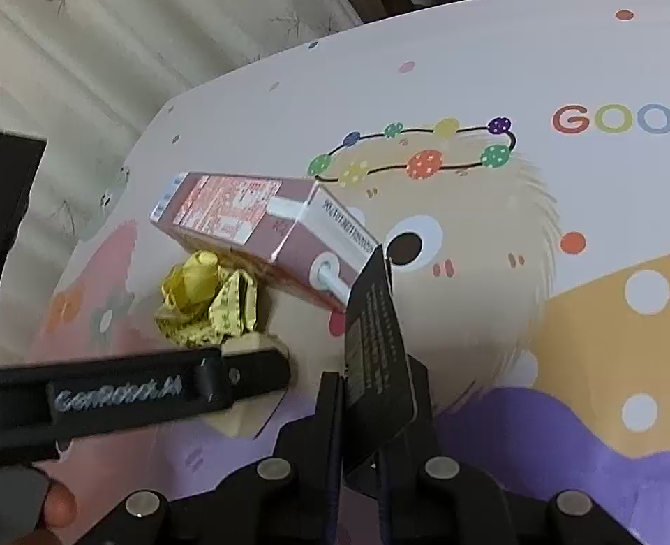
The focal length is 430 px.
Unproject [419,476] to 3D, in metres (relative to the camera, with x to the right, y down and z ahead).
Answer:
(0.015, 0.036, 0.069)

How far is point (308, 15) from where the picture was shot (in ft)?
2.79

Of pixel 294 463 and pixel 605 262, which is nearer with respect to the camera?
pixel 294 463

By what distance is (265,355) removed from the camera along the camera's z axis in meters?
0.16

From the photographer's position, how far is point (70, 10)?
468 mm

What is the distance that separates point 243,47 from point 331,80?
1.661ft

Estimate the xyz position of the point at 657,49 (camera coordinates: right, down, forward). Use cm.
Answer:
(17.7, -12.5, 16.4)

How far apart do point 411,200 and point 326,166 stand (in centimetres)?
7.4

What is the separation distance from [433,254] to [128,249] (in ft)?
1.02

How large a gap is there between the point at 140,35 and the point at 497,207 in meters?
0.65

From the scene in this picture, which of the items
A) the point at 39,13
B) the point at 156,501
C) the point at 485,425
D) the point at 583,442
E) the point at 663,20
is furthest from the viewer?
the point at 39,13

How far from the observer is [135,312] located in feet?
1.02

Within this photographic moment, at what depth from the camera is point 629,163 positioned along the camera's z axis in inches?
5.88

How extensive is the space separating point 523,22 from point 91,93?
22.56 inches

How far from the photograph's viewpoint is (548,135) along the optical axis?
0.18 m

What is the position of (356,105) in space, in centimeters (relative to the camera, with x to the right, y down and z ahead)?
(1.4, -11.4, 27.9)

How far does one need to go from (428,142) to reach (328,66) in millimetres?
165

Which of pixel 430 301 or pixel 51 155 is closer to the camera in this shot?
pixel 430 301

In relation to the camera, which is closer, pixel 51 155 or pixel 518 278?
pixel 518 278

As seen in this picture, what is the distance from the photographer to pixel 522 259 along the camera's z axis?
160 millimetres

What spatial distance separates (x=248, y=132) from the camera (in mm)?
351

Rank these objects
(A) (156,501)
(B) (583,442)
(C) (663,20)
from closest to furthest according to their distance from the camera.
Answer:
(A) (156,501) → (B) (583,442) → (C) (663,20)

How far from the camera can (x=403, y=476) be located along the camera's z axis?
2.80 inches
